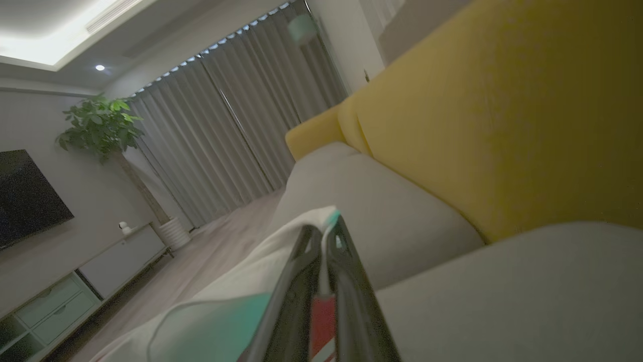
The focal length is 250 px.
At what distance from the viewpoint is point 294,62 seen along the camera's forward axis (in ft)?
10.39

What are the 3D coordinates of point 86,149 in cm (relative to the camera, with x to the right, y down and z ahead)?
(-257.2, -57.1, 261.8)

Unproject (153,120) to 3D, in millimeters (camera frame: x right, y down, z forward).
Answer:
(-2298, -1106, 3341)

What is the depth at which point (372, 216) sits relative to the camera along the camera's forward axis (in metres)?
0.61

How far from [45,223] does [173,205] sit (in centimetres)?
160.9

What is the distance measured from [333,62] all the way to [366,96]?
239.7 centimetres

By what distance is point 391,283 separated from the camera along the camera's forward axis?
484 millimetres

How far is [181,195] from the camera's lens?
3.66 m

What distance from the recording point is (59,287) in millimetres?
1633

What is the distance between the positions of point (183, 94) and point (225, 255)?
2.47 meters

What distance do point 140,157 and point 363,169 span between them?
11.515 ft

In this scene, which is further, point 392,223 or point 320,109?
point 320,109

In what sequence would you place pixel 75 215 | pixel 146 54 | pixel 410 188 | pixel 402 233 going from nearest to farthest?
pixel 402 233 < pixel 410 188 < pixel 75 215 < pixel 146 54

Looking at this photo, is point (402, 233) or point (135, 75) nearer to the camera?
point (402, 233)

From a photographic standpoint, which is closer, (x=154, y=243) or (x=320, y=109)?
(x=154, y=243)

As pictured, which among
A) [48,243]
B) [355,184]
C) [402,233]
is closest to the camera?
[402,233]

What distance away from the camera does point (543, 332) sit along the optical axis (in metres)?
0.21

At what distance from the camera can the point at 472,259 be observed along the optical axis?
0.34 meters

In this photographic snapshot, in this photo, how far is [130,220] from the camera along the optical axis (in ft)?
9.11

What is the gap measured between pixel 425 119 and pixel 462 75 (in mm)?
165

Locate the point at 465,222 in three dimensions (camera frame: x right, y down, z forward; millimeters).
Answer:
(292, 44, 503)

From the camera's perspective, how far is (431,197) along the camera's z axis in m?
0.60

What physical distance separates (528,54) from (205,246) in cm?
275.9
